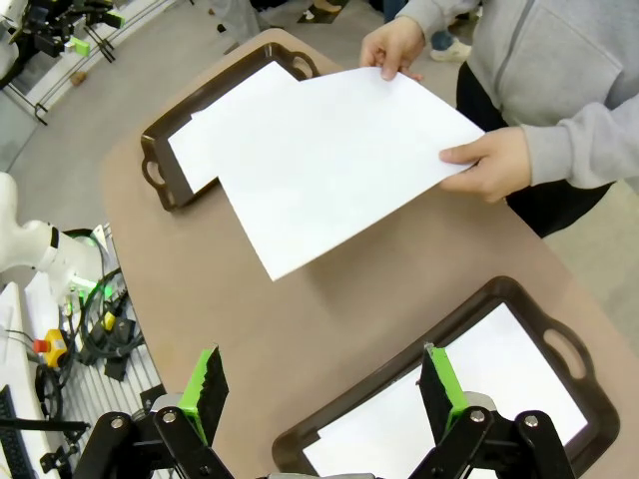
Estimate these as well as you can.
> What's the depth of the papered tray at column 479, row 318 in this frame? Use a full sentence.
The distance from the camera to the papered tray at column 479, row 318 is 432 mm.
> Let me know whether the surface at column 294, row 411 is farther from the camera than 700 mm.
No
> How far away from the viewer does the surface at column 36, row 257 sit? Use a full sentence.
The z-distance from the camera to the surface at column 36, row 257 is 635 mm.
> The white sheet at column 325, row 160 and the table at column 230, row 329: which one is nearer to the camera? Use a full sentence.
In the depth comparison of the white sheet at column 325, row 160 and the table at column 230, row 329, the closer one is the white sheet.
> Please tell me whether the surface at column 484, row 337 or the surface at column 40, row 63 is farther from the camera. Use a full sentence.
In terms of distance to the camera, between the surface at column 484, row 337 and the surface at column 40, row 63 the larger belongs to the surface at column 40, row 63.
> depth of the surface at column 499, row 267
Use a full sentence.
From the look of it, the surface at column 499, row 267 is 454 mm from the camera.
> Report the depth value at the surface at column 397, row 212. Use a full sentence.
The camera's distance to the surface at column 397, row 212 comes out to 526 mm.
> Need depth of the surface at column 229, row 35 from the camera. Use a full sentence.
The range from the camera to the surface at column 229, row 35 is 2394 mm.
